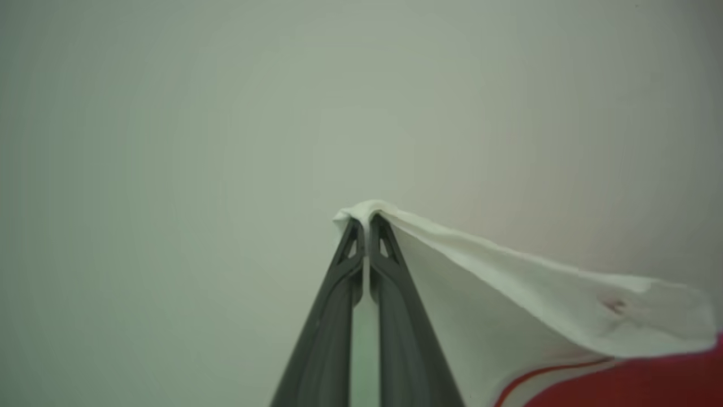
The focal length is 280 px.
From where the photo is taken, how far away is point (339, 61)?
341 mm

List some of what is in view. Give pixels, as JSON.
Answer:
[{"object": "garment", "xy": [537, 294]}]
